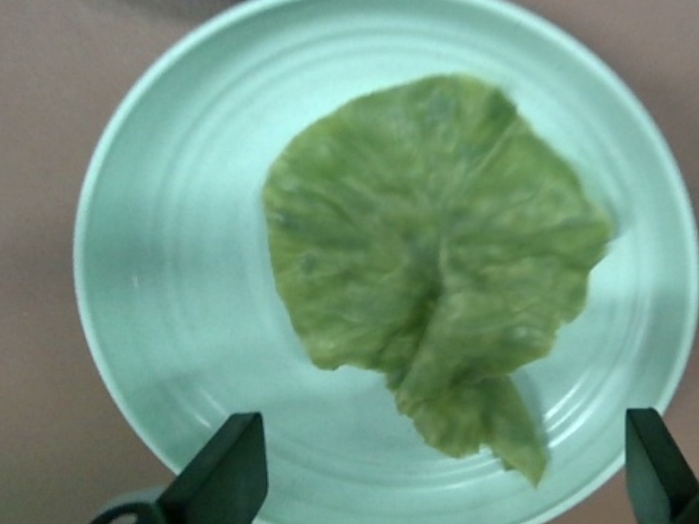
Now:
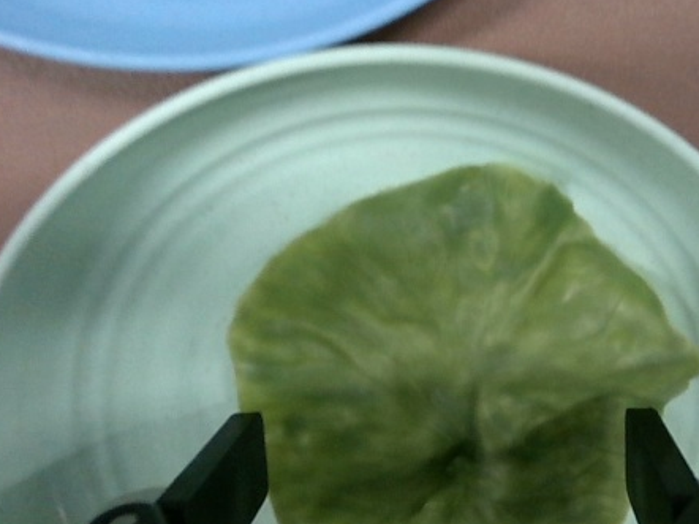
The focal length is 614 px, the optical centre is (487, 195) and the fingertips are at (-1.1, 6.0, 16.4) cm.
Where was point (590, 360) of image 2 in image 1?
[524, 219]
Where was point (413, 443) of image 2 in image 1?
[393, 278]
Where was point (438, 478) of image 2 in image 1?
[411, 310]
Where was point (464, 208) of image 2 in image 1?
[434, 105]
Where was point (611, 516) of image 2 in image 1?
[541, 346]
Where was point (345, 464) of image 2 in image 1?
[343, 290]
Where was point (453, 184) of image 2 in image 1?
[427, 87]
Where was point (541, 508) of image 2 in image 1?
[488, 335]
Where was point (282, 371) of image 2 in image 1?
[299, 222]
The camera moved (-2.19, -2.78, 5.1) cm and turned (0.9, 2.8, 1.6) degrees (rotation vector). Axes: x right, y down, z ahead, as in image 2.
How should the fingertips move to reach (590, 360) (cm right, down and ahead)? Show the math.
In image 1: (524, 219)
Lens distortion: small
With the camera's turn undone = (524, 219) rotated by (-0.9, -2.8, -1.6) degrees = (495, 228)
Shift in y = 228 − 360 = -132 px
Pixels from centre = 228 − 195 = 33 px
Depth = (focal length × move down − pixels from centre × move ahead) ÷ shift = (614 × (-2.78) − 33 × 5.1) ÷ (-132) = (-1706.92 − 168.3) ÷ (-132) = -1875.22 ÷ (-132) = 14.2 cm
Right of the camera = (x − centre x) × depth ÷ focal length = (590 − 487) × 14.2 ÷ 614 = 2.4 cm
Down from the camera = (y − centre y) × depth ÷ focal length = (360 − 195) × 14.2 ÷ 614 = 3.8 cm
From the fingertips = (right, down, depth) − fingertips = (2.4, 3.8, 14.2) − (-1.1, 6.0, 16.4) = (3.5, -2.2, -2.2) cm
Between the fingers? no
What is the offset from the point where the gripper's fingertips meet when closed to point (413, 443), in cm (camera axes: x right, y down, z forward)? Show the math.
In image 1: (393, 278)
Lens distortion: small
With the camera's turn undone = (393, 278) rotated by (-0.9, -2.8, -1.6) degrees = (364, 292)
Shift in y = 292 − 443 = -151 px
Pixels from centre = 292 − 195 = 97 px
Depth = (focal length × move down − pixels from centre × move ahead) ÷ shift = (614 × (-2.78) − 97 × 5.1) ÷ (-151) = (-1706.92 − 494.7) ÷ (-151) = -2201.62 ÷ (-151) = 14.6 cm
Right of the camera = (x − centre x) × depth ÷ focal length = (413 − 487) × 14.6 ÷ 614 = -1.8 cm
Down from the camera = (y − centre y) × depth ÷ focal length = (443 − 195) × 14.6 ÷ 614 = 5.9 cm
From the fingertips = (right, down, depth) − fingertips = (-1.8, 5.9, 14.6) − (-1.1, 6.0, 16.4) = (-0.7, -0.1, -1.8) cm
Between the fingers? yes
